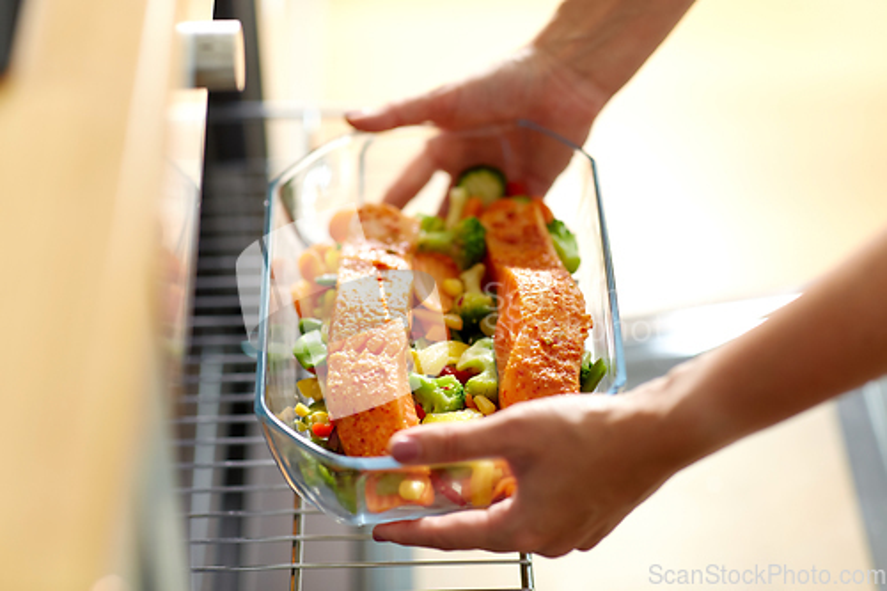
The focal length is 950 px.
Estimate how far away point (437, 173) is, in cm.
65.5
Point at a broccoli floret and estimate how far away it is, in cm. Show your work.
Location: (456, 242)
Edges: (419, 238), (485, 244)
Size in the image = sqrt((485 - 419)^2 + (244 - 238)^2) = 66 px
Physical size ≈ 4.0 cm
Depth = focal length * physical size / size in the image = 950 * 4.0 / 66 = 57.6 cm
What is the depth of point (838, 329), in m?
0.384
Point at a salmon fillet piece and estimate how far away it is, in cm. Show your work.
Location: (371, 332)
Edges: (364, 455), (380, 204)
Size in the image = sqrt((380 - 364)^2 + (455 - 204)^2) = 252 px
Physical size ≈ 12.9 cm
Depth = focal length * physical size / size in the image = 950 * 12.9 / 252 = 48.6 cm
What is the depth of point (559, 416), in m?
0.422
